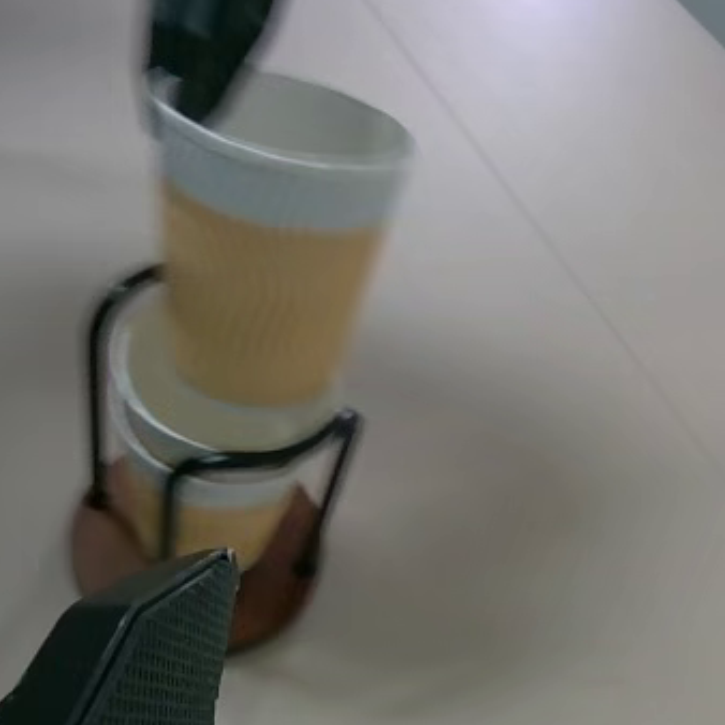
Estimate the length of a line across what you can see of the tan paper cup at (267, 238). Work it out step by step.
Actual span: about 6.0 cm
Edges: (165, 247), (383, 229)
Apparent span = sqrt((383 - 165)^2 + (247 - 229)^2) = 219 px
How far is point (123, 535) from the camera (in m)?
0.346
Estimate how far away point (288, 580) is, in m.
0.360
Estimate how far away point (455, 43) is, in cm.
68.3
